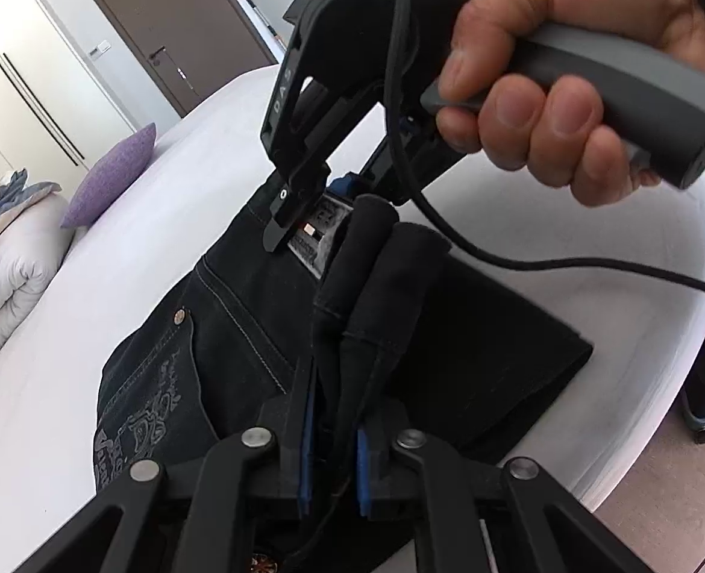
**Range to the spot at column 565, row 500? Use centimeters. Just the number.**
6

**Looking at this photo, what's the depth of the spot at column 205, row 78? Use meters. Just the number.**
2.66

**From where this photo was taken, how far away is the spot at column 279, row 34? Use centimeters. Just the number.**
264

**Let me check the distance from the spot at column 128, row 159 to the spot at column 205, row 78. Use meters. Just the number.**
2.23

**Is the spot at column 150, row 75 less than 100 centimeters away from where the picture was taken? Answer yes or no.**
No.

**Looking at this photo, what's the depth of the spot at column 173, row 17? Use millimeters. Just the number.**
2205

